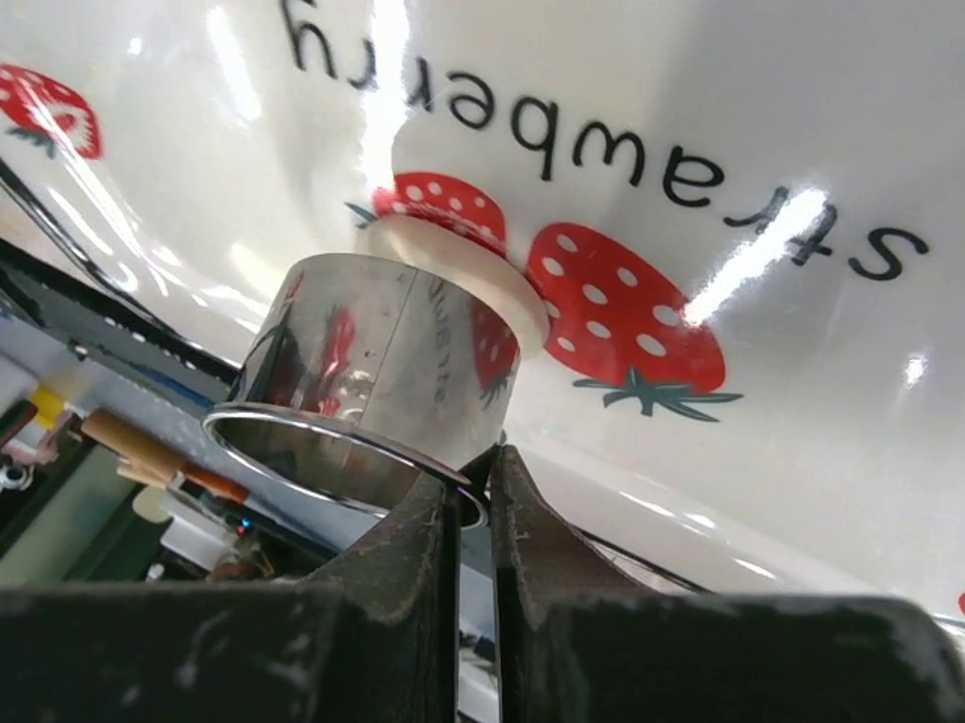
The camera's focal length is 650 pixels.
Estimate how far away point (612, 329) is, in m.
0.14
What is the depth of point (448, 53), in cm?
10.1
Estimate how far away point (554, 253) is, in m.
0.13
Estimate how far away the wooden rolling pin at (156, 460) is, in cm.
65.4
